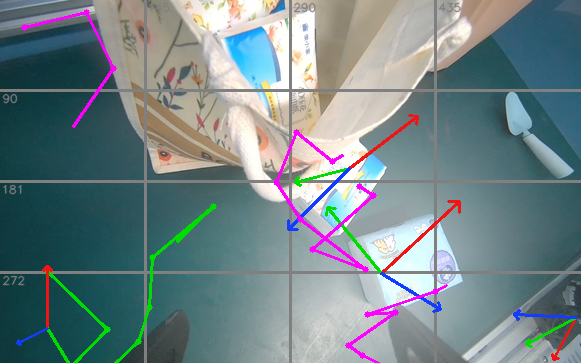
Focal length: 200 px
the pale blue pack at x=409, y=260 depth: 29.0 cm
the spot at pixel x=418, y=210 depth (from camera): 37.9 cm
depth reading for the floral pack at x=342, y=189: 28.5 cm
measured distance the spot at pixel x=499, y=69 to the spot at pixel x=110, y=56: 76.6 cm
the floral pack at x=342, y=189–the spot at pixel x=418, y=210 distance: 19.5 cm
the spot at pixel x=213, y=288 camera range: 29.8 cm
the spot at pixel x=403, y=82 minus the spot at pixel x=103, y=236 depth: -17.0 cm
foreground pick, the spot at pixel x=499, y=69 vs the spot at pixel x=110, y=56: The spot at pixel x=110, y=56
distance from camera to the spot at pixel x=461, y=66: 48.3 cm
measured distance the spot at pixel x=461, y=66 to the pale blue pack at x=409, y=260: 48.2 cm
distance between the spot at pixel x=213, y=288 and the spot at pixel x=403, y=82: 31.7 cm
